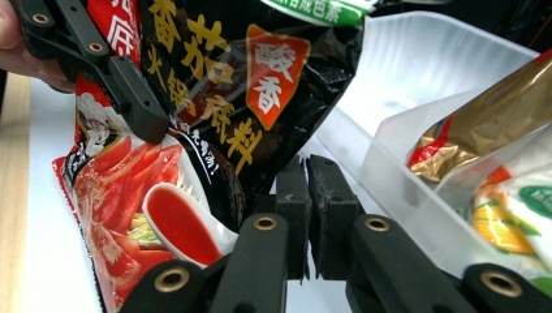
distance from camera to the spot at pixel (143, 65) = 151 mm
distance from camera to the tray wall located at (417, 72) = 290 mm
distance from camera to the spot at pixel (43, 188) = 209 mm
distance from camera to the spot at pixel (90, 44) = 131 mm
distance from camera to the spot at pixel (229, 193) = 131 mm
distance from camera to the spot at pixel (44, 258) = 173 mm
camera range to the spot at pixel (330, 288) = 171 mm
the spot at pixel (287, 65) distance to camera = 82 mm
